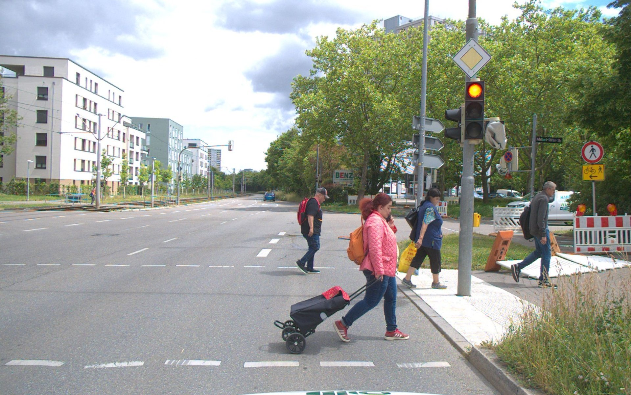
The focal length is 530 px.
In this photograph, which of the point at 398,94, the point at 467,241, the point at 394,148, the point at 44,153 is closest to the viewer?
the point at 467,241

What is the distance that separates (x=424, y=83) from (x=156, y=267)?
8.06 m

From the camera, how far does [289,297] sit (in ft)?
26.1

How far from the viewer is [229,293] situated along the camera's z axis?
8.15 meters

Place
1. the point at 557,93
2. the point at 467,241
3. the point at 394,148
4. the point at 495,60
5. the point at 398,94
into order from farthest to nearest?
the point at 394,148 → the point at 398,94 → the point at 557,93 → the point at 467,241 → the point at 495,60

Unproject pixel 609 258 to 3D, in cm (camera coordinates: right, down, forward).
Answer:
(684, 146, 1258)

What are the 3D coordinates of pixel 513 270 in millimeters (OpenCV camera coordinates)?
(3370, 1261, 9281)

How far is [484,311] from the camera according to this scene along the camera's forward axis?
22.7ft

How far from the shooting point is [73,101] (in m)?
73.2

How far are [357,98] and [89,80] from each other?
5224 cm

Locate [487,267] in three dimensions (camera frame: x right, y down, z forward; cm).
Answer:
(343, 143, 1089)

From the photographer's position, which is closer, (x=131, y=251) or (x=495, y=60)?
(x=495, y=60)

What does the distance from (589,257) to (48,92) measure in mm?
72830

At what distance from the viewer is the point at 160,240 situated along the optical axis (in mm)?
16160

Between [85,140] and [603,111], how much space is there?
7577 cm

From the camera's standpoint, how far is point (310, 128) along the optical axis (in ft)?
153

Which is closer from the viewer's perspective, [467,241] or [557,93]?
[467,241]

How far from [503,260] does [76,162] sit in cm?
7513

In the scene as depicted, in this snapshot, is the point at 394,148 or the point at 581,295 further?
the point at 394,148

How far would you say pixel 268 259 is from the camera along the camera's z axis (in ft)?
39.3

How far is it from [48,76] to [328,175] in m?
41.4

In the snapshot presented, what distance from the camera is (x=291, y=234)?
19.1 meters

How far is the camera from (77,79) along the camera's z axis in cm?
7424
